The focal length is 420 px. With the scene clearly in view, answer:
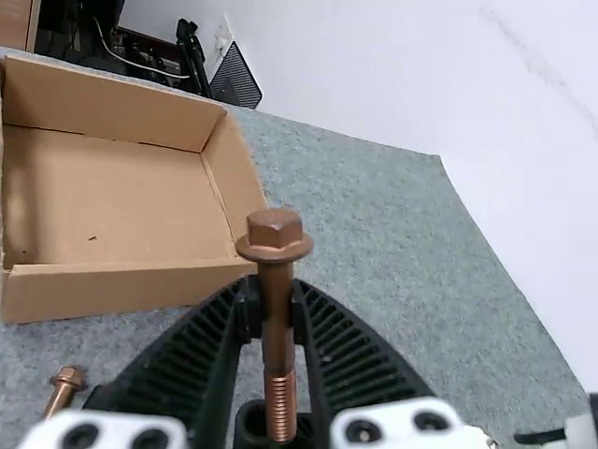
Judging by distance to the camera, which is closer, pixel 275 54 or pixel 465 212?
pixel 465 212

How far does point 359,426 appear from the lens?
0.247 ft

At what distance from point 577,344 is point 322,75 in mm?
741

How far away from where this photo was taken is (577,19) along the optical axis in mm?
595

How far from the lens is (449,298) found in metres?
0.532

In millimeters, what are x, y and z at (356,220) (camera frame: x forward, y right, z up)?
(552, 89, -4)

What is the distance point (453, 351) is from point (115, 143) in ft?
1.390

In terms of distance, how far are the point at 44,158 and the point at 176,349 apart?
0.352 metres

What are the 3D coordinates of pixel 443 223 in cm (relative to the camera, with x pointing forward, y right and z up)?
(64.9, 23.8, -0.9)

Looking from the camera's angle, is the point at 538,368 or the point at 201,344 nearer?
the point at 201,344

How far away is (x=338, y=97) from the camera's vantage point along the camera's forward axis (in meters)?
0.968

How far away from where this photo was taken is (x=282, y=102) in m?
1.142

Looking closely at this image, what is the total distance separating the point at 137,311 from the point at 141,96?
195 millimetres

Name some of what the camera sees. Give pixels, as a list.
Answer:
- copper-coloured hex flange-head bolt [277, 356]

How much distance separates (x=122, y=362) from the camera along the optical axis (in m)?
0.298

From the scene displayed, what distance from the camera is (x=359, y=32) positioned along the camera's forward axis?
36.22 inches

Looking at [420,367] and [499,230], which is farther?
[499,230]

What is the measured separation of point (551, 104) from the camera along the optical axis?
0.625 metres
